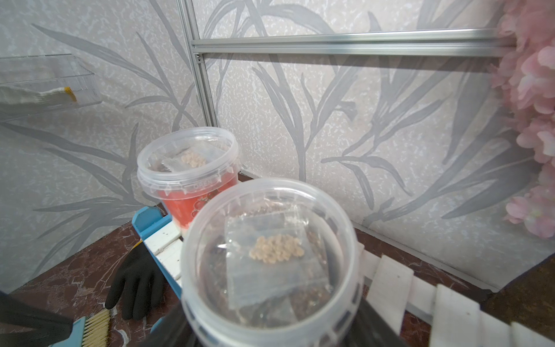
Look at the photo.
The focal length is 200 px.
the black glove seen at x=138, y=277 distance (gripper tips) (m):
0.44
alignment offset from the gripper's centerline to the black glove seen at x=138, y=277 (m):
0.28 to the left, 0.27 down
